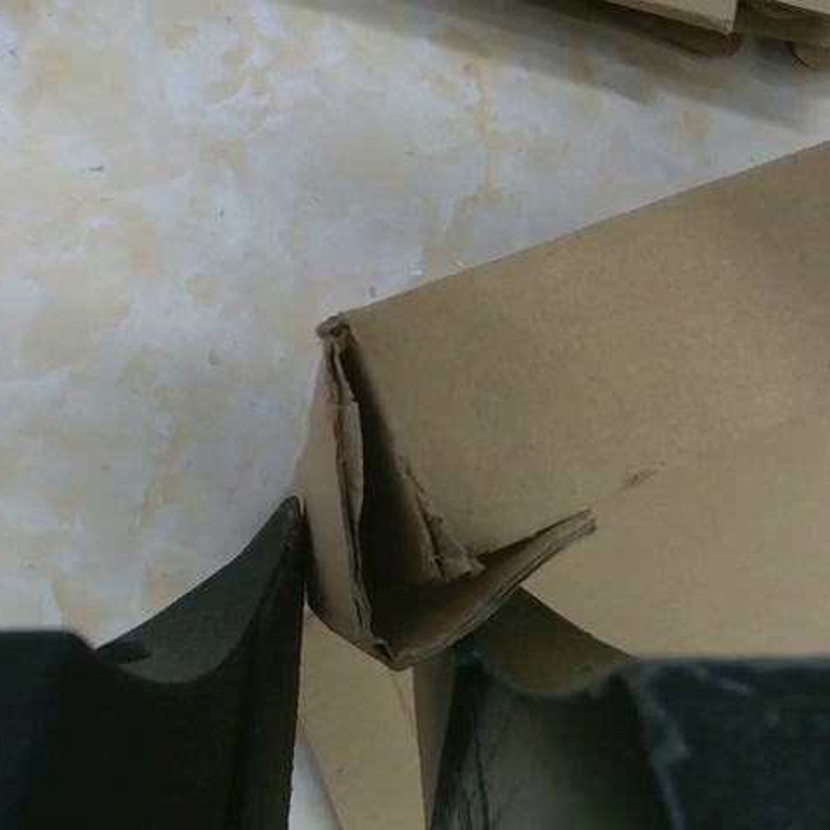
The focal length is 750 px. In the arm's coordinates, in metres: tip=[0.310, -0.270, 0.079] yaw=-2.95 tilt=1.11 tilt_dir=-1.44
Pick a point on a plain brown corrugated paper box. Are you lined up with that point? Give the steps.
Plain brown corrugated paper box: pixel (668, 402)
Going straight down, the gripper lands at: (361, 512)
Error right in the picture ≈ 0.025 m
Error up in the picture ≈ 0.004 m
Picture right, in the arm's axes = (cos(yaw), sin(yaw)) = (cos(-2.95), sin(-2.95)) = (-0.982, -0.190)
Picture up, in the arm's axes = (-sin(yaw), cos(yaw)) = (0.190, -0.982)
Move = error right × picture right + error up × picture up = 0.025 × (-0.982, -0.190) + 0.004 × (0.190, -0.982) = (-0.024, -0.009) m
Target = tip + move = (0.310, -0.270) + (-0.024, -0.009) = (0.286, -0.279) m
Distance to move = √((-0.024)² + (-0.009)²) = 0.026 m
Lined up (within 0.02 m)? 0.026 ≥ 0.02, so no
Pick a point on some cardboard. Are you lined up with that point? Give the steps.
Cardboard: pixel (545, 379)
Going straight down, the gripper lands at: (361, 512)
Error right in the picture ≈ 0.012 m
Error up in the picture ≈ 0.006 m
Picture right, in the arm's axes = (cos(yaw), sin(yaw)) = (cos(-2.95), sin(-2.95)) = (-0.982, -0.190)
Picture up, in the arm's axes = (-sin(yaw), cos(yaw)) = (0.190, -0.982)
Move = error right × picture right + error up × picture up = 0.012 × (-0.982, -0.190) + 0.006 × (0.190, -0.982) = (-0.011, -0.008) m
Target = tip + move = (0.310, -0.270) + (-0.011, -0.008) = (0.299, -0.278) m
Distance to move = √((-0.011)² + (-0.008)²) = 0.014 m
Lined up (within 0.02 m)? 0.014 < 0.02, so yes
